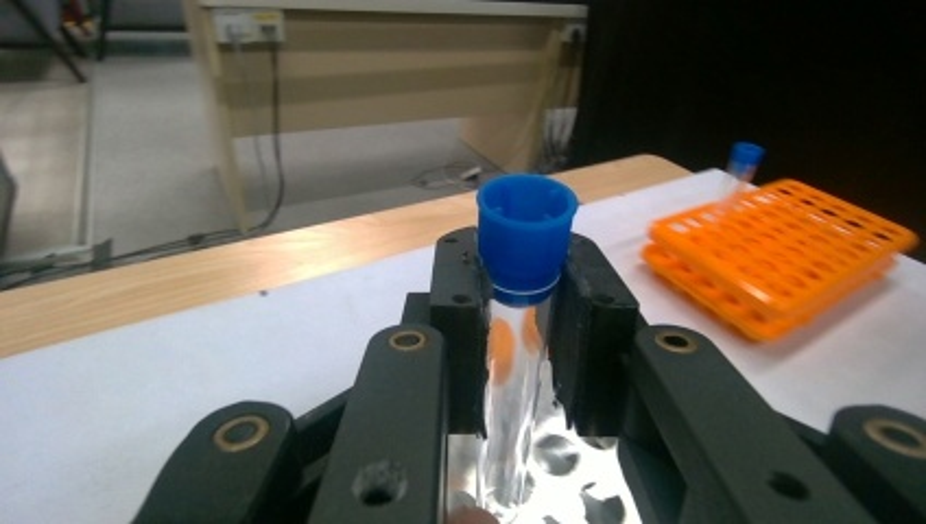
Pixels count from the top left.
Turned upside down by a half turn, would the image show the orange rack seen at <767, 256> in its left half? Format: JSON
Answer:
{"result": "yes"}
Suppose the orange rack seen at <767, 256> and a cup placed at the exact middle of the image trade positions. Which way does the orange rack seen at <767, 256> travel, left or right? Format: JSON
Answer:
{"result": "left"}
